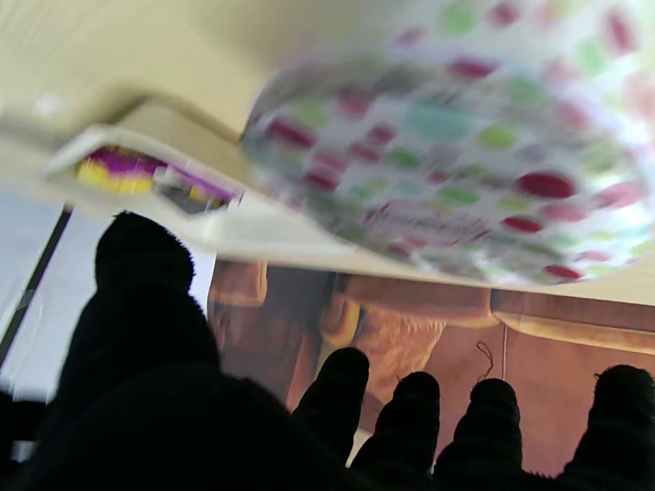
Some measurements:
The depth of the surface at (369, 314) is 0.908 m.
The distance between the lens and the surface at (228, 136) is 0.276 m.
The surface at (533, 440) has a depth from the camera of 0.609 m.
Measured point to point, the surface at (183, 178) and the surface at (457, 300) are 0.598 m apart.
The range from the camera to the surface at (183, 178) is 0.385 m.
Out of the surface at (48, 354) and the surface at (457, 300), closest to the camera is the surface at (457, 300).
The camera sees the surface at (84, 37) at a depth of 0.217 m.
